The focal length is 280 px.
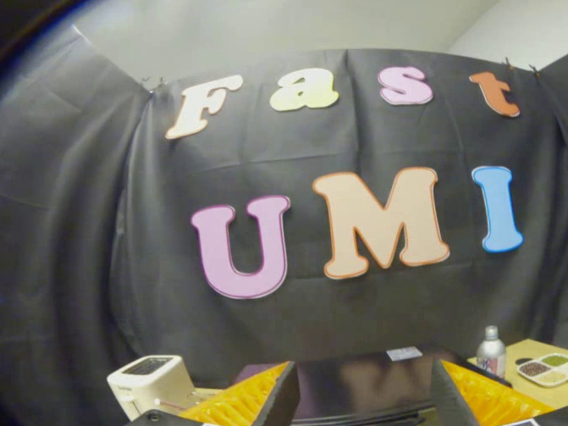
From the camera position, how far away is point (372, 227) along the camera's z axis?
67.2 centimetres

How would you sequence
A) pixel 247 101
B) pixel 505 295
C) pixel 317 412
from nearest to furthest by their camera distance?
pixel 317 412
pixel 505 295
pixel 247 101

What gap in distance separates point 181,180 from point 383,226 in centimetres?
61.1

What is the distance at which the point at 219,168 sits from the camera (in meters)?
0.796

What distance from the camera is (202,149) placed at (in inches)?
32.56

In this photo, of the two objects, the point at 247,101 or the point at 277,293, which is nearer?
the point at 277,293

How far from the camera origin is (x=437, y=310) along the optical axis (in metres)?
0.595

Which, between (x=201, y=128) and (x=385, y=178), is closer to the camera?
(x=385, y=178)

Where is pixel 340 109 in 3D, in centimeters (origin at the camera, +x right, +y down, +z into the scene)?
(14.7, -36.4, 77.9)

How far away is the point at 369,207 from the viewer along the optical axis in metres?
0.685

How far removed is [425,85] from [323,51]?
401mm

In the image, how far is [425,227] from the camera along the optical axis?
25.61 inches

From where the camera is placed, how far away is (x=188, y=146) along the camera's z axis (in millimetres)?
843

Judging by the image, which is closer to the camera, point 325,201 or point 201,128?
point 325,201

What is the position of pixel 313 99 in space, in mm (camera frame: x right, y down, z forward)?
(67, -418, 820)

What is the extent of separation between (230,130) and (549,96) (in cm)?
120.8

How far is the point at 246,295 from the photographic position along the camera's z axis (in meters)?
0.691

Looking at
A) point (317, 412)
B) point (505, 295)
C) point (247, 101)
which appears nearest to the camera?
point (317, 412)

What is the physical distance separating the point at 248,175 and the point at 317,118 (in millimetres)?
275

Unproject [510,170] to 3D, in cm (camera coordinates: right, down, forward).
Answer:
(68.4, -19.2, 64.9)

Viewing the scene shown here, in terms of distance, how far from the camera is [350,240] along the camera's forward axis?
2.212 feet

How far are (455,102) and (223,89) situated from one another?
795 mm

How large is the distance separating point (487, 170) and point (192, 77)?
114.4 centimetres
